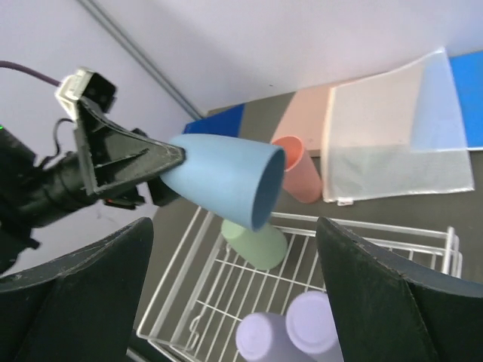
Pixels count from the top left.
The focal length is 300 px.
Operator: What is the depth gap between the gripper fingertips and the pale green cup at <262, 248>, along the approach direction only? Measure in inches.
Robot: around 5.7 inches
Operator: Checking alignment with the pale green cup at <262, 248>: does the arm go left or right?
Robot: right
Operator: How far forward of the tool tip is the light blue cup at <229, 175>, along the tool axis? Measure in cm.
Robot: around 7.8 centimeters
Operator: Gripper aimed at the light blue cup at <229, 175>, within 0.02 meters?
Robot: nope
